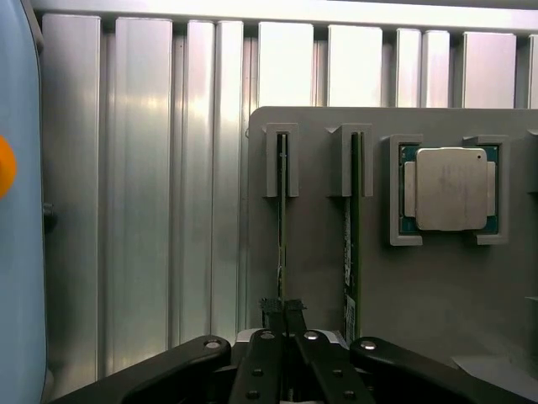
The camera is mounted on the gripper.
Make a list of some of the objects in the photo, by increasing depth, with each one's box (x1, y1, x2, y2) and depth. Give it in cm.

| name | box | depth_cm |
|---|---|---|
| light blue plastic object | [0, 0, 46, 404] | 15.1 |
| green RAM module | [344, 134, 362, 343] | 16.4 |

